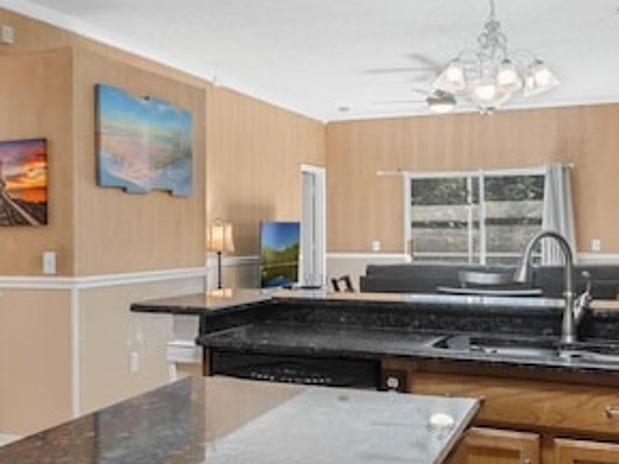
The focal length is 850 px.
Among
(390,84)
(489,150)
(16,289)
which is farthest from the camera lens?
(489,150)

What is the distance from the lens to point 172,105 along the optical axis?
5.89m

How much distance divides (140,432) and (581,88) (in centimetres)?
892

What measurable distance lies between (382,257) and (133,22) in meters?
6.11

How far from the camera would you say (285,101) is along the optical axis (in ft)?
31.7

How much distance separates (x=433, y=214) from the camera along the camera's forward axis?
11161 mm

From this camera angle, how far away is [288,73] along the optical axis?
8.10m

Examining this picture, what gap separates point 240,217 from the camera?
8366mm

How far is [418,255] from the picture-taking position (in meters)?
11.2

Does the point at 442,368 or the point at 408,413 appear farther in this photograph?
the point at 442,368

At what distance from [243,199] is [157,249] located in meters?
2.77

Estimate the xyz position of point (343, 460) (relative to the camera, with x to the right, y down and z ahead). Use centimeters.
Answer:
(5, 38, 145)

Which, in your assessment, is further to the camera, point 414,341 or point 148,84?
point 148,84

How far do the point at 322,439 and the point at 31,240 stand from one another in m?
3.73

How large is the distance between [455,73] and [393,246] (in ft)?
19.3

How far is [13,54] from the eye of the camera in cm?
492

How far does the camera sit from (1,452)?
1416 mm

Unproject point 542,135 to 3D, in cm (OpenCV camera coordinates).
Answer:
(274, -116, 1073)

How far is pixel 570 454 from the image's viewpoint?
264cm

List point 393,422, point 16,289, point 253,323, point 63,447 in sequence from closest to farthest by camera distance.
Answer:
point 63,447 < point 393,422 < point 253,323 < point 16,289

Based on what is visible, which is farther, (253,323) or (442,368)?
(253,323)

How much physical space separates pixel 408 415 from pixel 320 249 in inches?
373

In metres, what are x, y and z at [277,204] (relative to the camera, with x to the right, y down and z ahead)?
(-0.37, -0.31, 9.46)
